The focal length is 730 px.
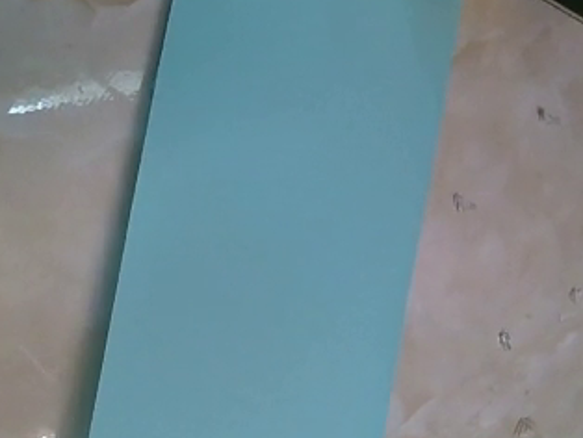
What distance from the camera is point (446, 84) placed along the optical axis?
221 millimetres

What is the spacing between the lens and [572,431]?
0.957 feet

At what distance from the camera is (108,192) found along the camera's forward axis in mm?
155

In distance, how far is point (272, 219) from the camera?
7.24 inches

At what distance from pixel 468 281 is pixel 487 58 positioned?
0.236 ft

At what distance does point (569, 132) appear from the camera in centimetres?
26.6

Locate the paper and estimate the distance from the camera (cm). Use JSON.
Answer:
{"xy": [279, 162], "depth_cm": 18.4}

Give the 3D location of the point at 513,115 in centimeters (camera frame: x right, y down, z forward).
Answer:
(7.4, -3.5, 24.4)

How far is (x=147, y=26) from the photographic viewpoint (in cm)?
15.6

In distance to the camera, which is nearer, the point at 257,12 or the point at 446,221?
the point at 257,12

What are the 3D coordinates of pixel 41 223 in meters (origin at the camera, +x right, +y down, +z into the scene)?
(-0.050, 0.001, 0.147)

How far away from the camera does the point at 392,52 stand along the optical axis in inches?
8.06

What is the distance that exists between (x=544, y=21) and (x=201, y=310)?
16.1 cm

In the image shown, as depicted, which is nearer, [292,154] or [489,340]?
[292,154]

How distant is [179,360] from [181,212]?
3.5 cm

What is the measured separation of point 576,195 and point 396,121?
0.339 feet

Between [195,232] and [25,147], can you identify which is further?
[195,232]

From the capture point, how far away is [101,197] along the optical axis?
15.5 cm
